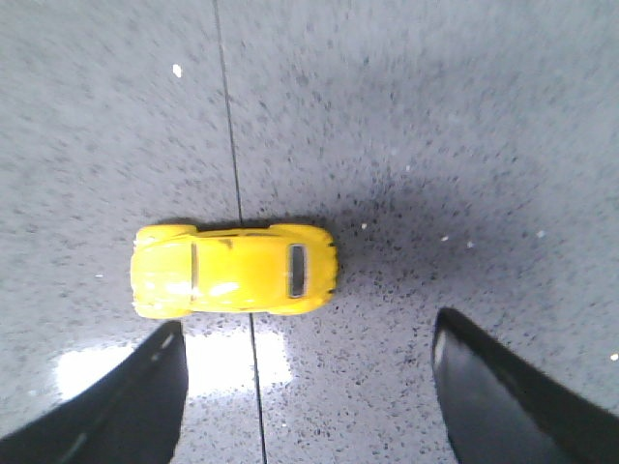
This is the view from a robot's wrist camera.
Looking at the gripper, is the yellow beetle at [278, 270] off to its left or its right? left
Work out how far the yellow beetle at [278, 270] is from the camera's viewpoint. 226 millimetres
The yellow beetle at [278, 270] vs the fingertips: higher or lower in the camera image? higher
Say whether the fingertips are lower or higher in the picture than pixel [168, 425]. higher
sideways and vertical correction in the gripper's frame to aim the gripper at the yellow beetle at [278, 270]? 17 millimetres left and 31 millimetres down
